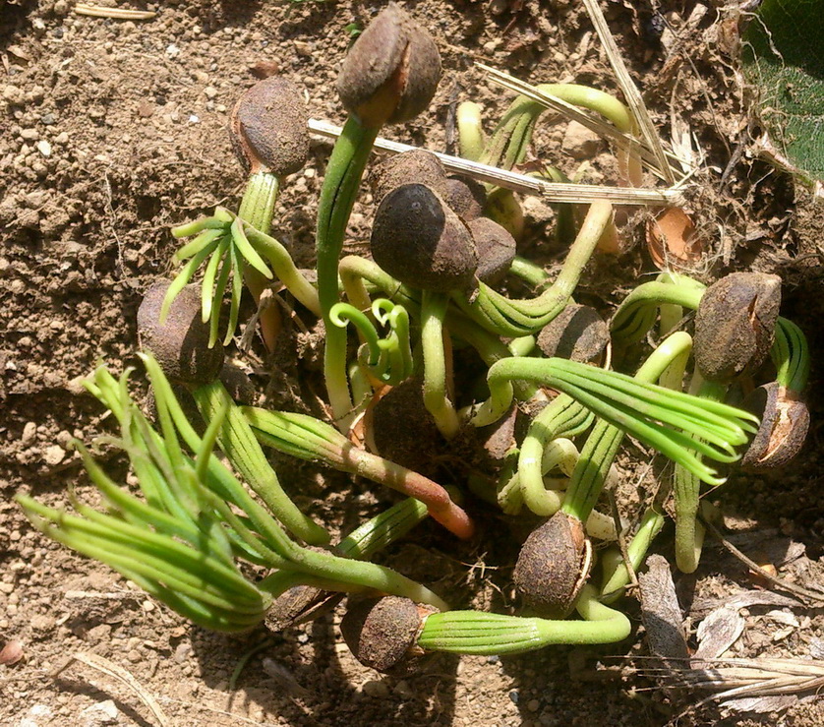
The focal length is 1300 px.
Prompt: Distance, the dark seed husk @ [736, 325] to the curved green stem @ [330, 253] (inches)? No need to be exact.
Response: 2 inches

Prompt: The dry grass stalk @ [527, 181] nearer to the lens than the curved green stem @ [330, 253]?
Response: nope

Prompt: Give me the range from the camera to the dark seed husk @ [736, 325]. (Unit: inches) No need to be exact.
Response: 6 inches

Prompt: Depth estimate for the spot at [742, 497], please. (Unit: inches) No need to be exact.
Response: 7 inches

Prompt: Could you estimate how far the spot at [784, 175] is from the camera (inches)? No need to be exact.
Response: 8 inches

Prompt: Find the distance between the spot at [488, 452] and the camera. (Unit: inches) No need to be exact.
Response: 7 inches

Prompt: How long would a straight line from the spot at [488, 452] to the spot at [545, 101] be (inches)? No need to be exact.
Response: 2 inches

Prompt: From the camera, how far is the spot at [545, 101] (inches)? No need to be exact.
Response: 7 inches

